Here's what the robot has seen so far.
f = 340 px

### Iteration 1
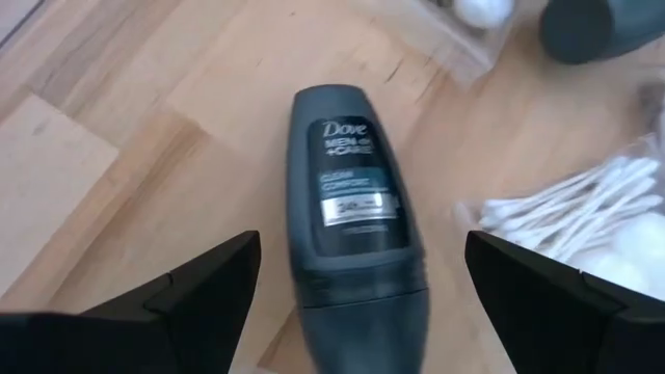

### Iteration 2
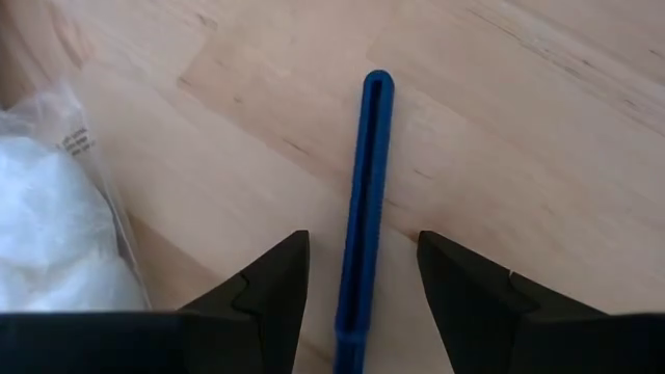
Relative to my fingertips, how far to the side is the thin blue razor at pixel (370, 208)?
Right 0.1 cm.
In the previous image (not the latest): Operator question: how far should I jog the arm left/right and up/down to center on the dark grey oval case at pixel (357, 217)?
Left 0.3 cm / up 1.1 cm.
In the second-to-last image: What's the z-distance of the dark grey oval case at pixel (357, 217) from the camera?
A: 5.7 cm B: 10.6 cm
B: 10.6 cm
